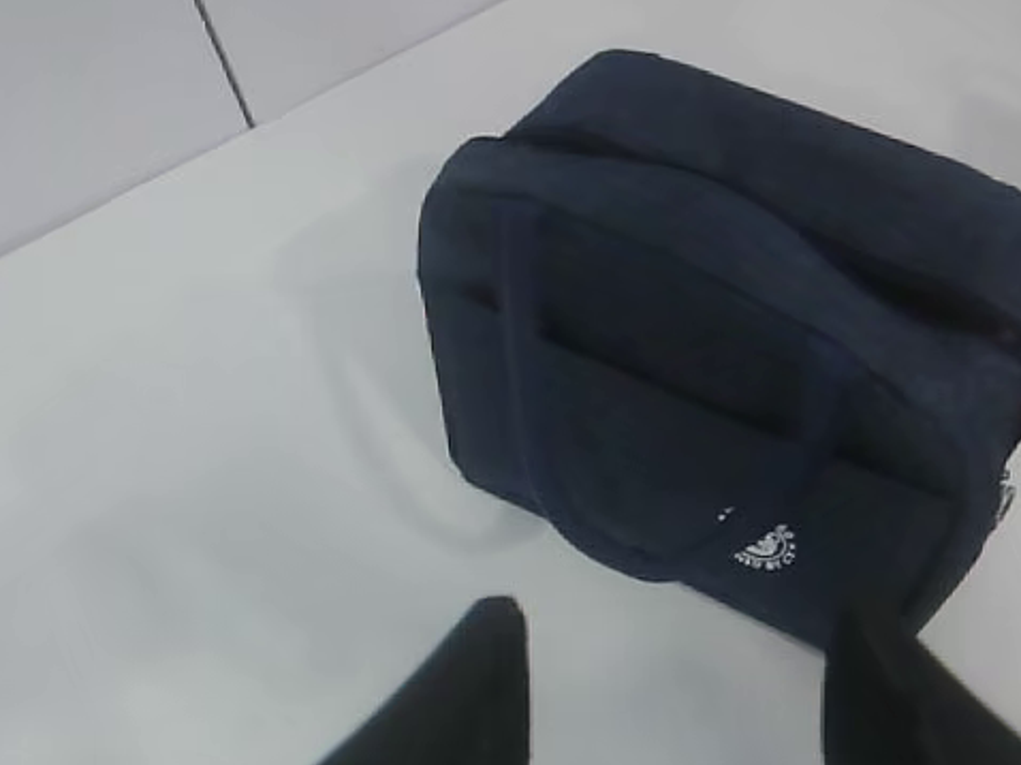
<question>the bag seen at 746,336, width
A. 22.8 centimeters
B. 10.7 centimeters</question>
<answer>A.</answer>
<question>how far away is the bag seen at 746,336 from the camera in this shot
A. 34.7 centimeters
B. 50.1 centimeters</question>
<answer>A.</answer>
